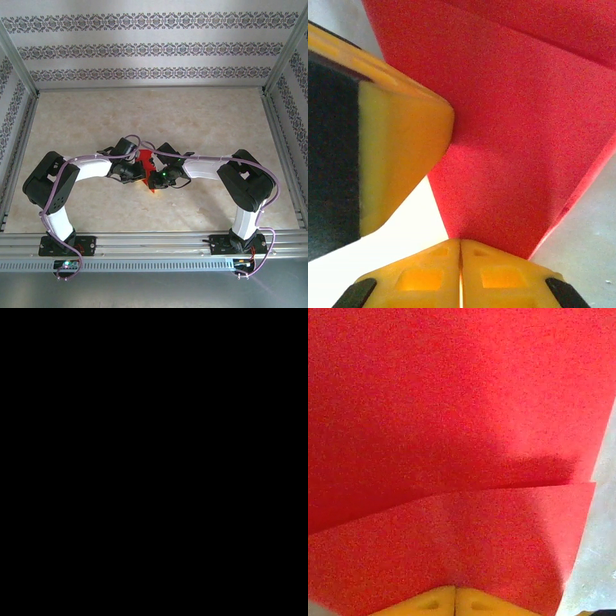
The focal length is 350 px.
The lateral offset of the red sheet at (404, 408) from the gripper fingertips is 0.4 inches left.
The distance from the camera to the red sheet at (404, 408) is 2.6 inches.
